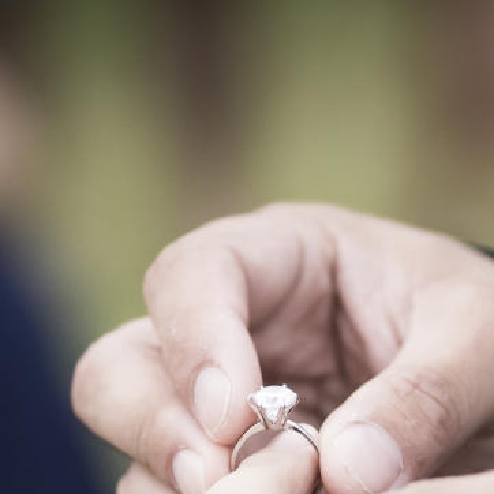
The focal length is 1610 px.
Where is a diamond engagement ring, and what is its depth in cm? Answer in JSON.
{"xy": [273, 419], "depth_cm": 40.4}
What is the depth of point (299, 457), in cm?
40.5
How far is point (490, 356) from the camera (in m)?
0.428
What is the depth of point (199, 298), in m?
0.417
